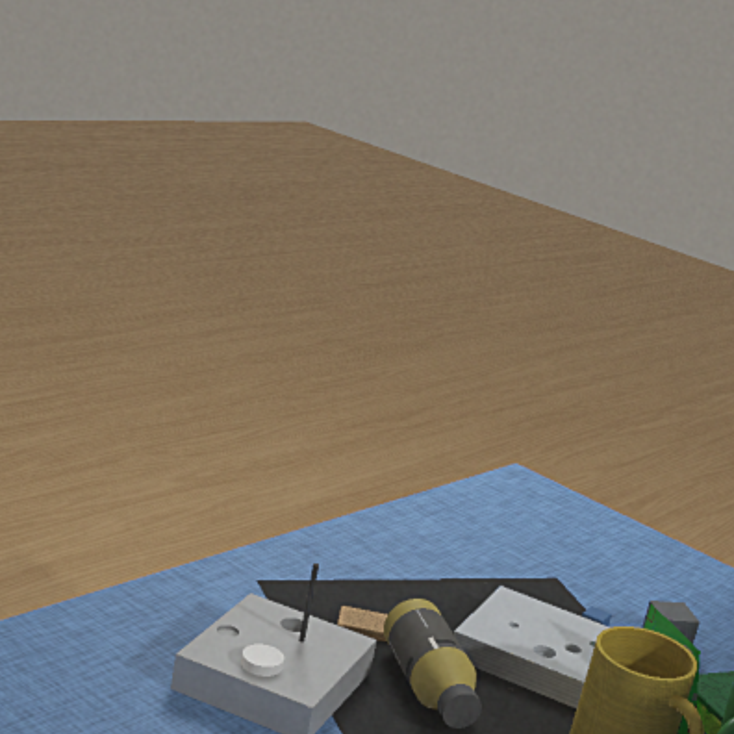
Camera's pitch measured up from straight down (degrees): 72
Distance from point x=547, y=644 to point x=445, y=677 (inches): 5
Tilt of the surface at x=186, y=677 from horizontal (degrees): 90
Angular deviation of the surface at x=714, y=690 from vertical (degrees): 90
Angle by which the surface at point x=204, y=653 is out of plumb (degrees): 89
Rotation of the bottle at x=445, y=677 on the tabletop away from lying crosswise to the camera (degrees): 74
